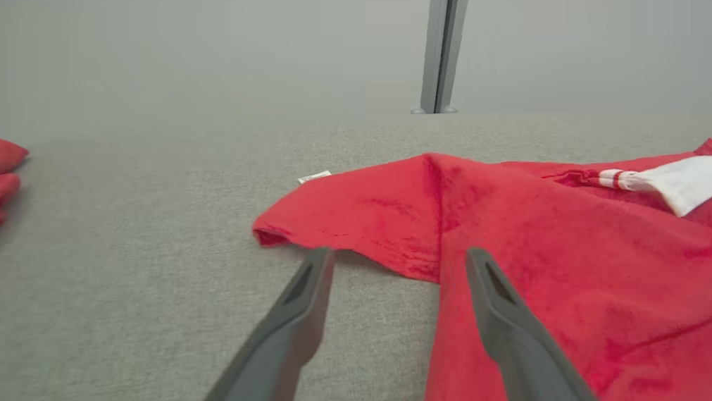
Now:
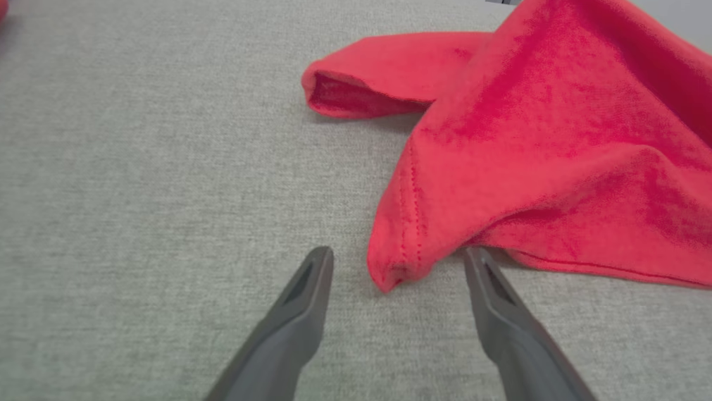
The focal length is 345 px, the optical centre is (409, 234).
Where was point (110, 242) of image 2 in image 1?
[116, 367]
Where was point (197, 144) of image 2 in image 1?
[179, 279]
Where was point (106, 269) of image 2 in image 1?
[114, 389]
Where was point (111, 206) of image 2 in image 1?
[115, 339]
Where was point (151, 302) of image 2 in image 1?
out of view
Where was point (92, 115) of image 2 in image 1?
[96, 268]
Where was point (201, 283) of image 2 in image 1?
[186, 390]
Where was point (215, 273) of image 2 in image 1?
[197, 380]
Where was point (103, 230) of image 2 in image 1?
[110, 359]
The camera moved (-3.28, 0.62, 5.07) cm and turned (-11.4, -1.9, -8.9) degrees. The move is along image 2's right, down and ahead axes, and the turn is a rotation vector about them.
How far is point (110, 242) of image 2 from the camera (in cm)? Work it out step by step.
In image 1: (116, 367)
Lens distortion: too large to triangulate
Depth by eye ≈ 12.1 cm
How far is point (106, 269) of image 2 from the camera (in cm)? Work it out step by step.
In image 1: (114, 389)
Lens distortion: too large to triangulate
Depth by eye ≈ 11.6 cm
